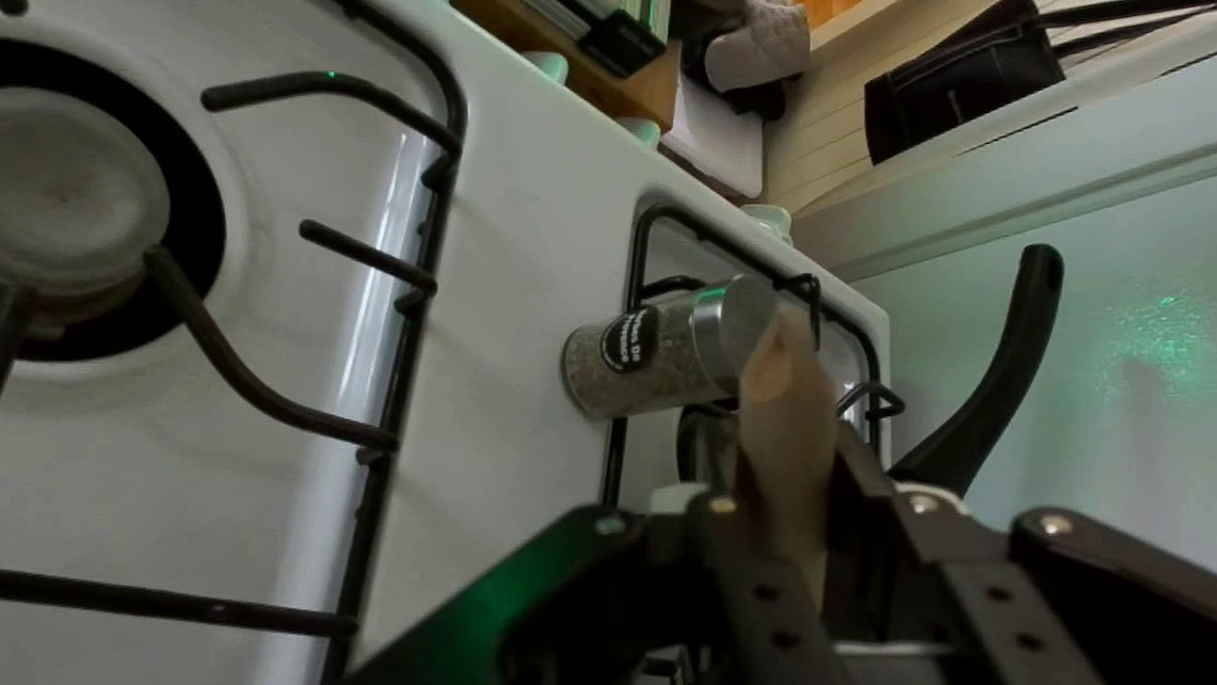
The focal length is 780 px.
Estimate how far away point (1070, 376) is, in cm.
54.2
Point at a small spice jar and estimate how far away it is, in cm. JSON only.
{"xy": [659, 359], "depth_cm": 29.4}
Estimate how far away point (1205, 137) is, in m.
0.51
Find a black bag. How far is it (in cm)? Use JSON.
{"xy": [991, 65], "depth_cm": 137.9}
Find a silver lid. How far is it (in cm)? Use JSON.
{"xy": [735, 302], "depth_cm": 28.1}
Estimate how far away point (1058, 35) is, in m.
1.36
